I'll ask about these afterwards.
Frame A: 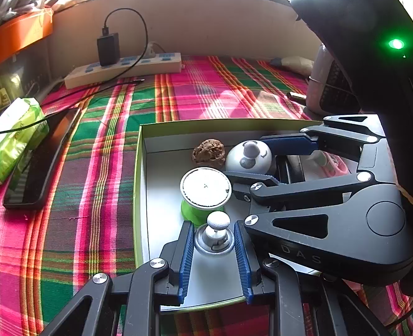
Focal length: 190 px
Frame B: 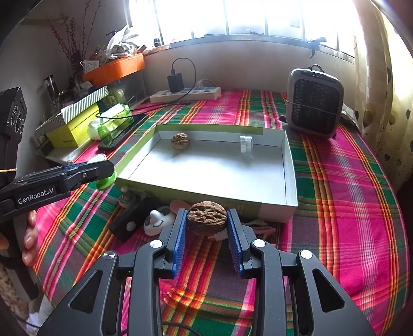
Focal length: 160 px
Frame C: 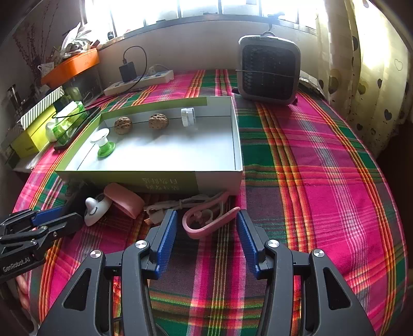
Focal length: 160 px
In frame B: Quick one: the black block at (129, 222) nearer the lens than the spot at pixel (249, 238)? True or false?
false
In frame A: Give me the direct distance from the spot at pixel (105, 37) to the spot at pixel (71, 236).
~14.0 inches
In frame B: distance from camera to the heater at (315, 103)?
Maybe 8.7 inches.
